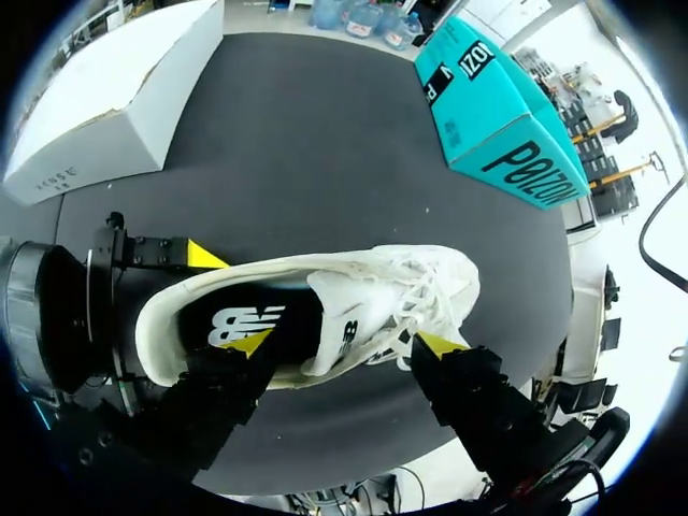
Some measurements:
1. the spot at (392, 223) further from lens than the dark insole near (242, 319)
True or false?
True
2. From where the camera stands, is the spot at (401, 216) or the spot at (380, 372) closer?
The spot at (380, 372)
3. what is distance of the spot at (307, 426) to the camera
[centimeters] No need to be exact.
Approximately 18 centimeters
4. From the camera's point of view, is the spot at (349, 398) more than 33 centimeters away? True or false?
False
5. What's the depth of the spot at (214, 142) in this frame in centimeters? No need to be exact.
Approximately 20 centimeters
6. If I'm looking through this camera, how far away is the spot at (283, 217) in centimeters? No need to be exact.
Approximately 21 centimeters
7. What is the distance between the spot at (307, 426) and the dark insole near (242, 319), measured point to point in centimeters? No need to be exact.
Approximately 14 centimeters
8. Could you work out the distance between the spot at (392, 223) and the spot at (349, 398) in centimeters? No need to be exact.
Approximately 19 centimeters
